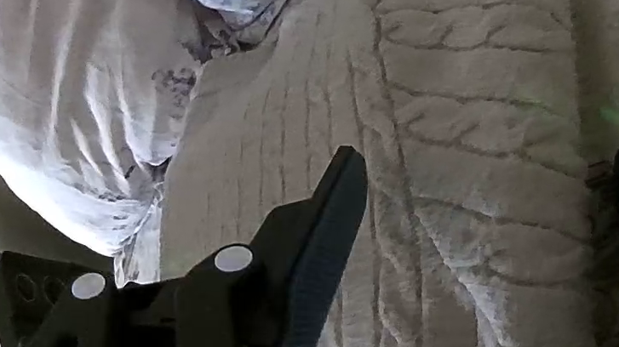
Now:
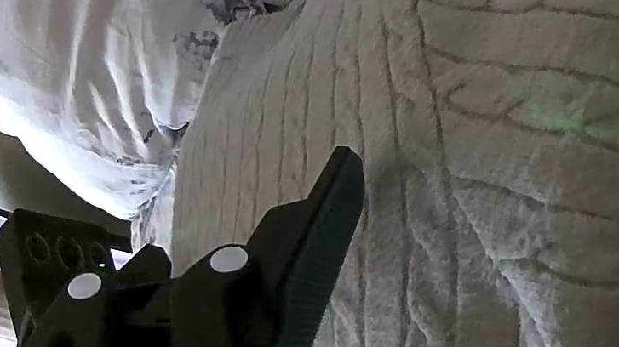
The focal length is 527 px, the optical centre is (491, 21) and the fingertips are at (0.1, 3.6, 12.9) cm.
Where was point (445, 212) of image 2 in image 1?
[408, 228]
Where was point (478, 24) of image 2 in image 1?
[433, 60]
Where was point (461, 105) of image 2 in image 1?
[420, 134]
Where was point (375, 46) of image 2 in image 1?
[343, 81]
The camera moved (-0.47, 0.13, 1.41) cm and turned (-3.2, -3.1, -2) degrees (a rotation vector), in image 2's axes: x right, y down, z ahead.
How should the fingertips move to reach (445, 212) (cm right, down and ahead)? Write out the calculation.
Same point in image 1: (408, 228)
Lens distortion: too large to triangulate
Estimated depth ≈ 10.5 cm
Right of the camera ≈ -1.0 cm
Down from the camera ≈ 4.0 cm
From the fingertips = (right, down, depth) - fingertips = (-1.0, 4.0, 10.5) - (0.1, 3.6, 12.9) = (-1.1, 0.4, -2.4) cm
Would the fingertips close on that exact spot? yes
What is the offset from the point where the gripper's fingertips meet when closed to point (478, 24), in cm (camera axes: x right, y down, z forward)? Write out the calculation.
Same point in image 1: (433, 60)
Lens distortion: small
Corrected for the turn = (433, 60) rotated by (3.2, 3.1, 2) degrees = (461, 29)
Disparity in x = 461 - 478 = -17 px
Pixels from centre = 461 - 491 = -30 px
Depth = (focal length × move right - pixels from centre × move ahead) / disparity = (527 × (-0.47) - (-30) × 1.41) / (-17) = (-247.69 - (-42.3)) / (-17) = -205.39 / (-17) = 12.1 cm
Right of the camera = (x - centre x) × depth / focal length = (478 - 491) × 12.1 / 527 = -0.3 cm
Down from the camera = (y - centre y) × depth / focal length = (24 - 21) × 12.1 / 527 = 0.1 cm
From the fingertips = (right, down, depth) - fingertips = (-0.3, 0.1, 12.1) - (0.1, 3.6, 12.9) = (-0.4, -3.5, -0.8) cm
Would the fingertips close on that exact spot? no
